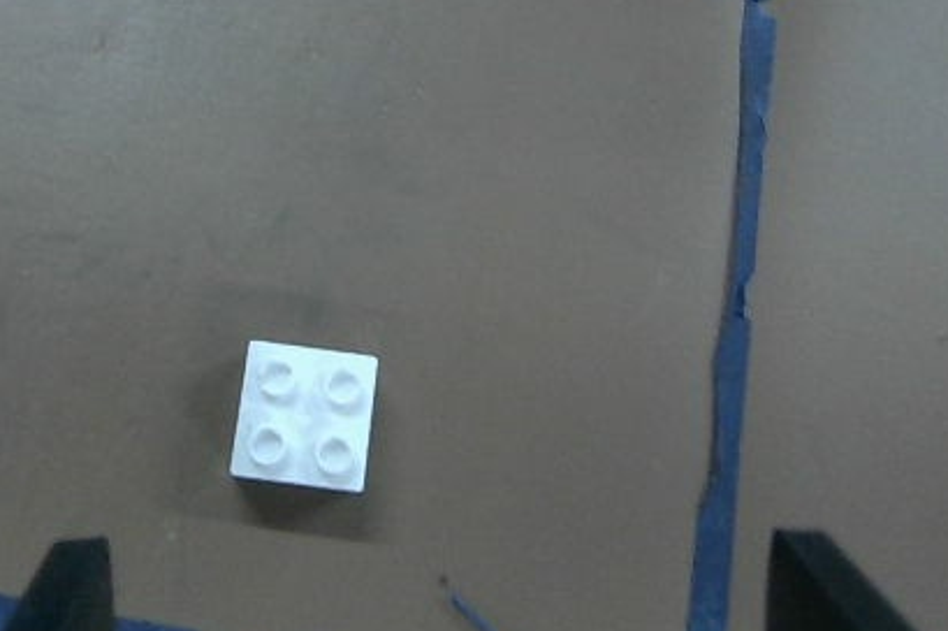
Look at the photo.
Operator: Determine the physical width of the white block at pixel (x=307, y=395). Use centimetres. A rough figure will do.
Robot: ~3 centimeters.
